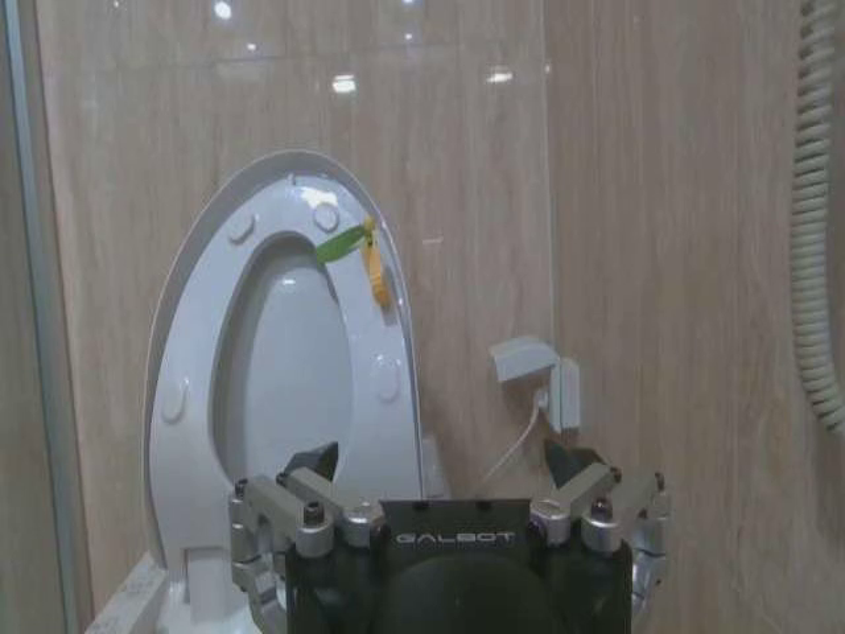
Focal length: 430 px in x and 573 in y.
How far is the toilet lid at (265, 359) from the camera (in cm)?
59.7
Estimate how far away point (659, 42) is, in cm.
50.5
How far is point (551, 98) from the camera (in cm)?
88.9
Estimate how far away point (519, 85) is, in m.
0.921
